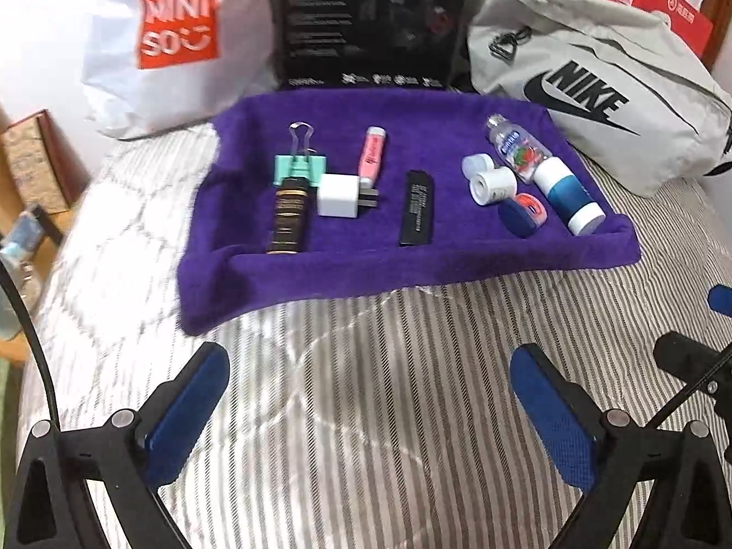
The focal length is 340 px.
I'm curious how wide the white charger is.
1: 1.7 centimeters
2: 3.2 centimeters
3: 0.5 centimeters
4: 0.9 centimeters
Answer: 2: 3.2 centimeters
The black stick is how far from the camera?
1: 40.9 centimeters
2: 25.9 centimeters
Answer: 2: 25.9 centimeters
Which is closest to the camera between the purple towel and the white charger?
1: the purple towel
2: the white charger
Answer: 1: the purple towel
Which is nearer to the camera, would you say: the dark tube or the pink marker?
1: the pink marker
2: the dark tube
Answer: 2: the dark tube
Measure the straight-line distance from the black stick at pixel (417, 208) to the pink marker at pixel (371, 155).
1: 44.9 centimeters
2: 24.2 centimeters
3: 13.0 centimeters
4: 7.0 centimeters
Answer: 4: 7.0 centimeters
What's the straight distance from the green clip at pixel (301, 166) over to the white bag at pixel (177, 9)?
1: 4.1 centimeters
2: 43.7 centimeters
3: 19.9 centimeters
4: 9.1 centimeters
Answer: 3: 19.9 centimeters
